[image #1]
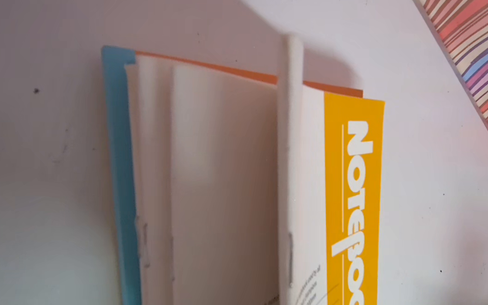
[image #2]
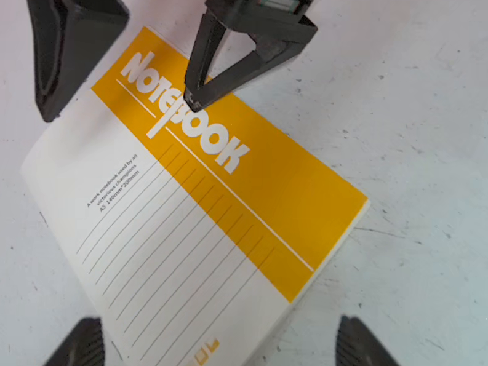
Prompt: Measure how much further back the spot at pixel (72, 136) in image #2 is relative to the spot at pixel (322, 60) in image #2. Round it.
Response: 6 centimeters

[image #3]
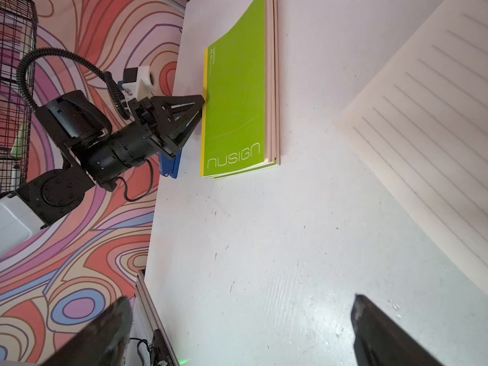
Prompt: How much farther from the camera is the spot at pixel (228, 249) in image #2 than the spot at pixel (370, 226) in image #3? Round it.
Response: 4 centimeters

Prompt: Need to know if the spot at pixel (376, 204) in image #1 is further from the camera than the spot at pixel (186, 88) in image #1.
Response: Yes

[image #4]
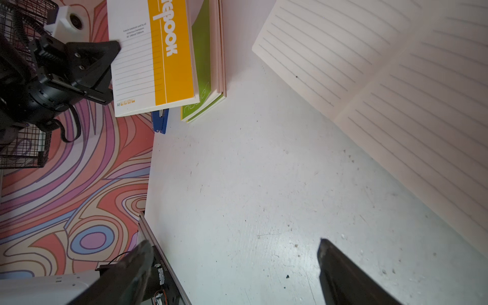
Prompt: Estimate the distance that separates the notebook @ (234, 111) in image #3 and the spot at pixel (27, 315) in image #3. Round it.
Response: 69 centimeters

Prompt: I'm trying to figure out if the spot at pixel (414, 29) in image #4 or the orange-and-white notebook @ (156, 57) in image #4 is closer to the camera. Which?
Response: The spot at pixel (414, 29) in image #4

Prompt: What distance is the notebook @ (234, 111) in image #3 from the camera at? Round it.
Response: 32 centimeters

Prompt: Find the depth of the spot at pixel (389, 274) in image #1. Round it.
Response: 25 centimeters

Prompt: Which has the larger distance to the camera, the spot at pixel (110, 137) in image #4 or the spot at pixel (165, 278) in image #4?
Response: The spot at pixel (110, 137) in image #4

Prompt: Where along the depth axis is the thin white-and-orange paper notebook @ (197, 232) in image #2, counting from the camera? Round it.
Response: 23 centimeters

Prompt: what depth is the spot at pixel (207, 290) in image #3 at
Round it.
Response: 38 centimeters

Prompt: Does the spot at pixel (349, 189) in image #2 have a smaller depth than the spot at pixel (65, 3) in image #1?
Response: No

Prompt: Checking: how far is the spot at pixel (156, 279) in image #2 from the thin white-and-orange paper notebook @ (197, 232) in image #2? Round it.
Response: 3 centimeters

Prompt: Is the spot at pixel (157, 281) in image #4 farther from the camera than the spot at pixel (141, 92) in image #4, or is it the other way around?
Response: The spot at pixel (157, 281) in image #4

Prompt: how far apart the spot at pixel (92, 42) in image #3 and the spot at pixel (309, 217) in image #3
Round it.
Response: 61 centimeters

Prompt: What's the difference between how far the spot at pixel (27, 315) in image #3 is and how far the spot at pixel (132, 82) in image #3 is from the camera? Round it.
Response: 18 centimeters

